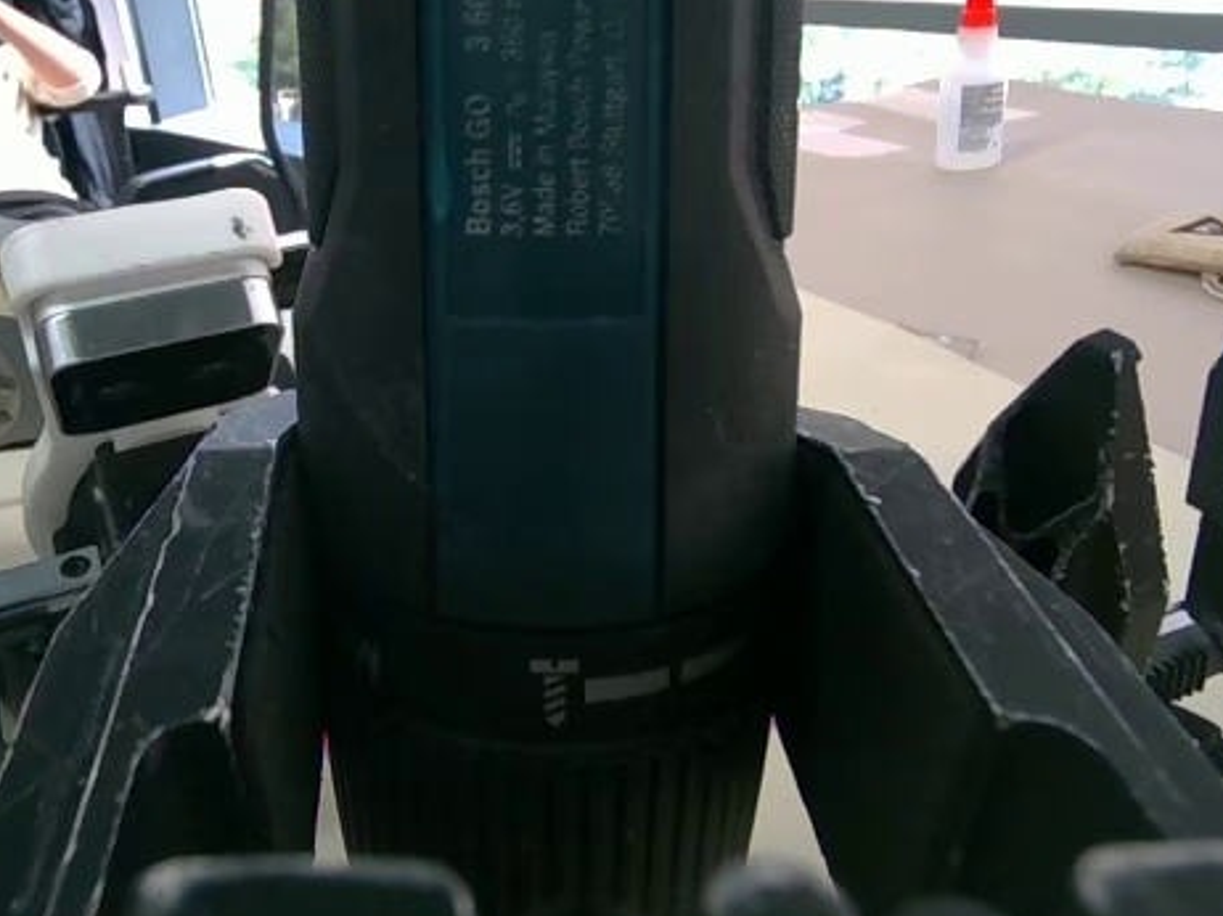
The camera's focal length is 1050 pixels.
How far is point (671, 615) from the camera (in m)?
0.070
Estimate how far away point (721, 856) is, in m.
0.082
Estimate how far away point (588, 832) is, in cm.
7.5
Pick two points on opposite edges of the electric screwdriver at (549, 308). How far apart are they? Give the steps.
Actual size ~ 3.4 cm
Edges: (297, 308), (795, 308)
Size in the image = 795 - 297 = 498 px
